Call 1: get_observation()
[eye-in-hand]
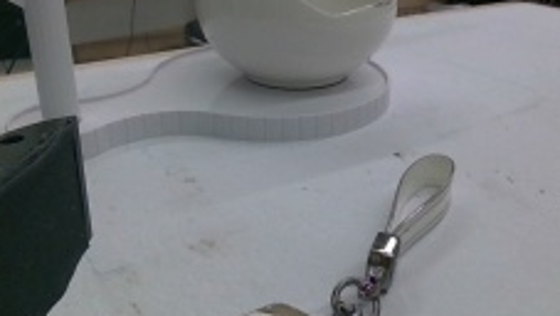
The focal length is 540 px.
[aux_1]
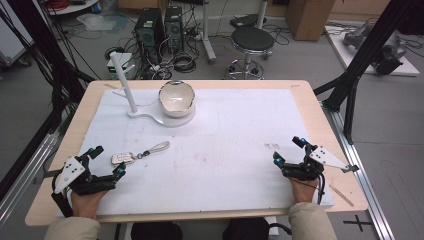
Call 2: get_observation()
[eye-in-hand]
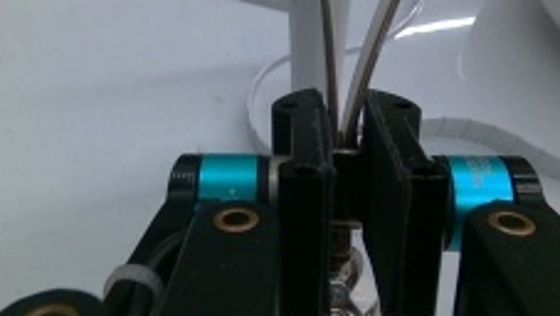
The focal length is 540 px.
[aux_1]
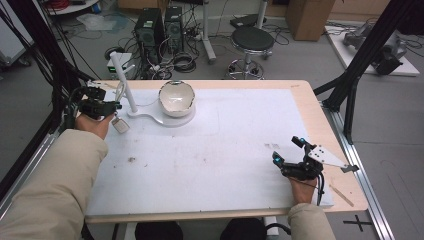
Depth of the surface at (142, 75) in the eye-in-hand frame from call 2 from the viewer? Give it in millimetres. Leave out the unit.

251

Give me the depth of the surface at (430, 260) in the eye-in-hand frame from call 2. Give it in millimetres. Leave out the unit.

84

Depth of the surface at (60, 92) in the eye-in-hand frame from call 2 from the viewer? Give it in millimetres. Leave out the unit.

248

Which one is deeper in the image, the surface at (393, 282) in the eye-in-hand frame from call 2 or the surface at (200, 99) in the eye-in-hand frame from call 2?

surface at (200, 99) in the eye-in-hand frame from call 2

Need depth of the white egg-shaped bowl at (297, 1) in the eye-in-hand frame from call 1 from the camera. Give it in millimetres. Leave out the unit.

300

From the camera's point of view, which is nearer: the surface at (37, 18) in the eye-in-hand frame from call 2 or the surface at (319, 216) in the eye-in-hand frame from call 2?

surface at (319, 216) in the eye-in-hand frame from call 2

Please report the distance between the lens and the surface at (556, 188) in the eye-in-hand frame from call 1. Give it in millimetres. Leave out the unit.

269

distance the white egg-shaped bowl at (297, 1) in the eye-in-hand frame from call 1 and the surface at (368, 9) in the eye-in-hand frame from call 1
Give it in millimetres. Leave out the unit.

45

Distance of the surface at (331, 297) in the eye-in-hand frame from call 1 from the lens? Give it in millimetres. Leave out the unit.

189

